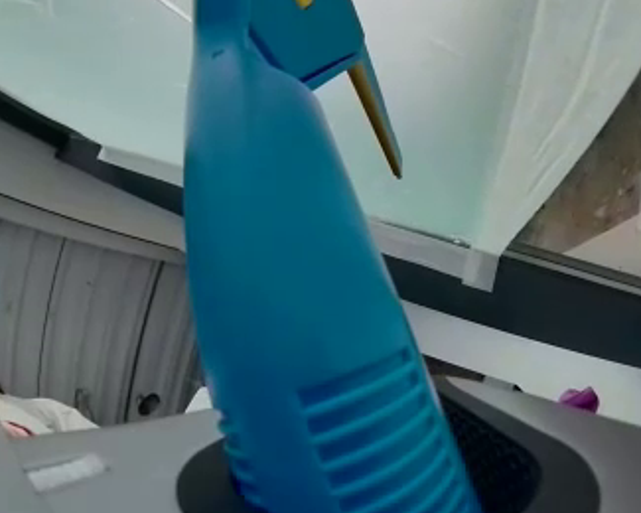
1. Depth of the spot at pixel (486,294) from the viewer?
Maybe 0.43 meters.
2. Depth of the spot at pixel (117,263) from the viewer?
Maybe 1.98 meters.
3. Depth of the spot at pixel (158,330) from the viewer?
Maybe 2.42 meters.
